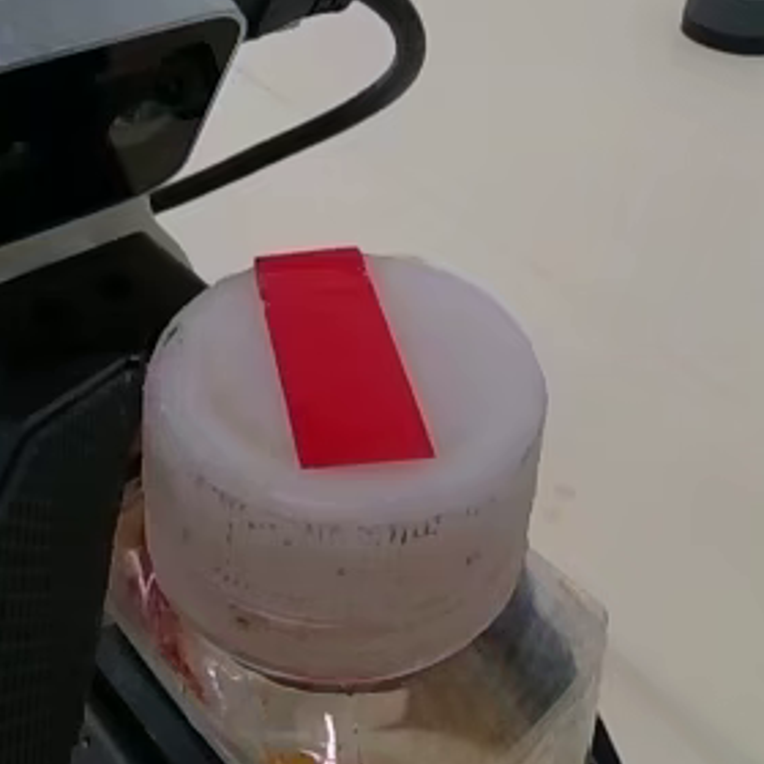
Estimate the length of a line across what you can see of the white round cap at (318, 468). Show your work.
True size ≈ 3.7 cm
Endpoints: (146, 462), (536, 476)
Size in pixels = √((536 − 146)² + (476 − 462)²) = 390 px
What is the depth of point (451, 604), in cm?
10.0
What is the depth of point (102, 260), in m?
0.170
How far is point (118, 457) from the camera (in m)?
0.098
